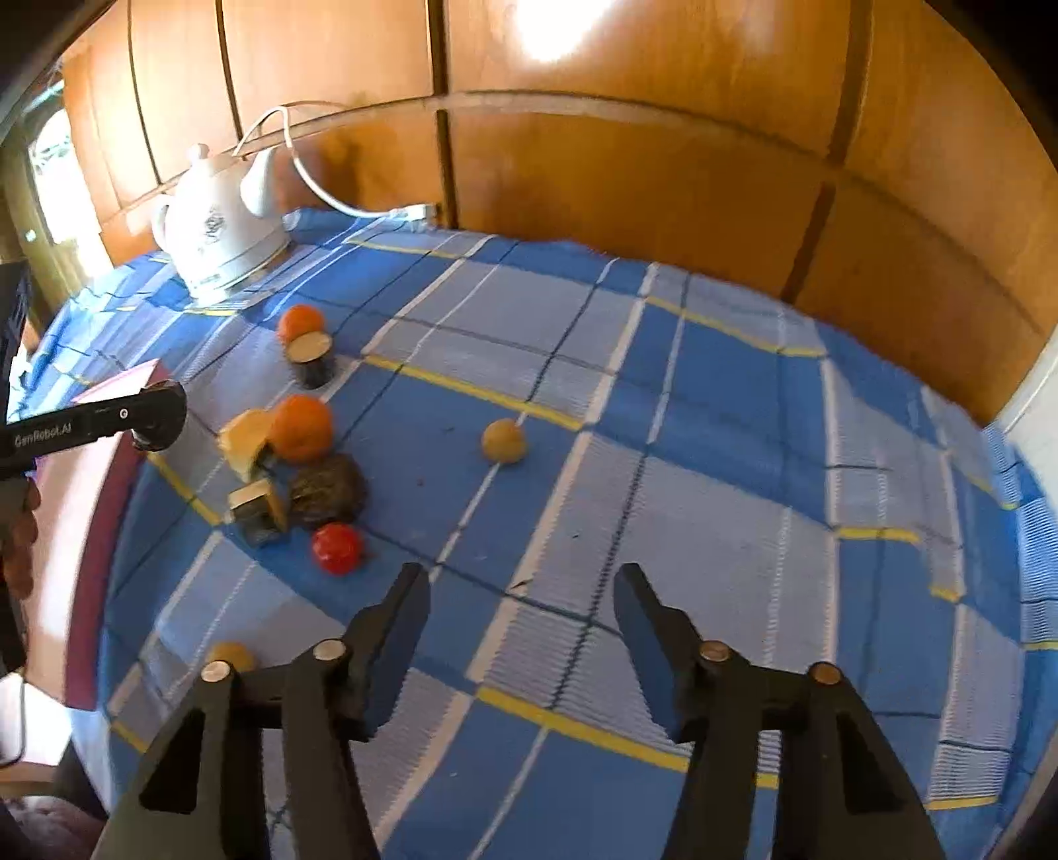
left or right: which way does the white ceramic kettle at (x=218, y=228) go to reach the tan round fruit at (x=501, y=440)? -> Right
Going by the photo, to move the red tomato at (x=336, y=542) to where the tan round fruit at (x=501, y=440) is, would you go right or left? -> Right
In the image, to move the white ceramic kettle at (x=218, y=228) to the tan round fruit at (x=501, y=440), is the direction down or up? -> Down
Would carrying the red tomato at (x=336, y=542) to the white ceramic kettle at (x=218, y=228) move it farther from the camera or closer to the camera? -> Farther
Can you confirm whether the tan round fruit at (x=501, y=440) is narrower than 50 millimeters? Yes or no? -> Yes
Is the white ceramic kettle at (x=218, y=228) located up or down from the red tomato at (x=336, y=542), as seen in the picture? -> Up
